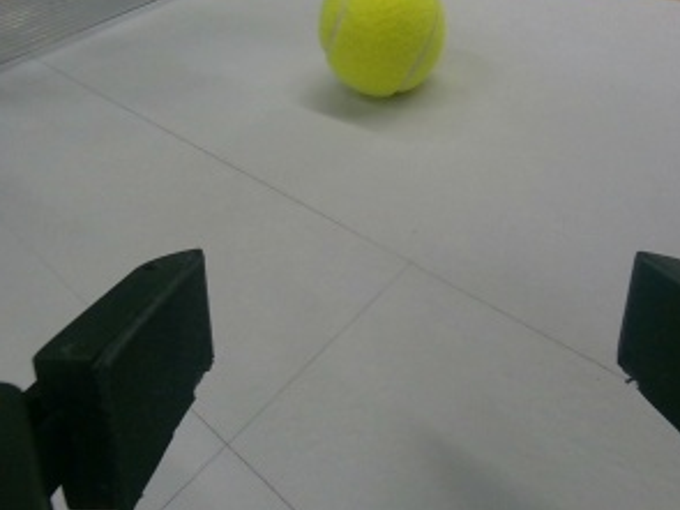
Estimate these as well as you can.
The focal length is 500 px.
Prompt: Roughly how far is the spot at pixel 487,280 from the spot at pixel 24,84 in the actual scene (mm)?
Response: 335 millimetres

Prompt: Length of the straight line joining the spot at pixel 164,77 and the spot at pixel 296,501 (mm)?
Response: 283 millimetres

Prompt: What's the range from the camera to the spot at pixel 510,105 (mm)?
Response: 265 millimetres

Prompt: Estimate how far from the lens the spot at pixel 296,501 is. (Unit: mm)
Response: 143 millimetres

